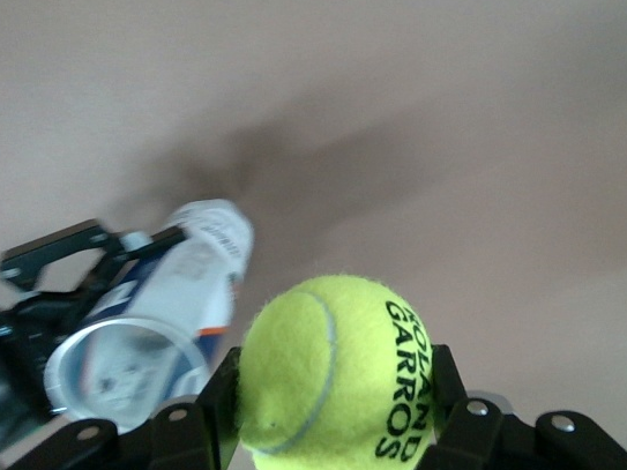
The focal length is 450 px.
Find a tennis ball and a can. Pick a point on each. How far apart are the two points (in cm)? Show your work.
Tennis ball: pixel (336, 387), depth ≈ 11.6 cm
Can: pixel (143, 349), depth ≈ 26.2 cm
Difference in the image plane ≈ 13.0 cm
Depth difference = 26.2 - 11.6 = 14.6 cm
Straight-line distance = sqrt(difference in the image plane^2 + depth difference^2) = sqrt(13.0^2 + 14.6^2) = 19.5 cm
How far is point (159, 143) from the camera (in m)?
0.415
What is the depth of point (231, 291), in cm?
32.9
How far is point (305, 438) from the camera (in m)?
0.114
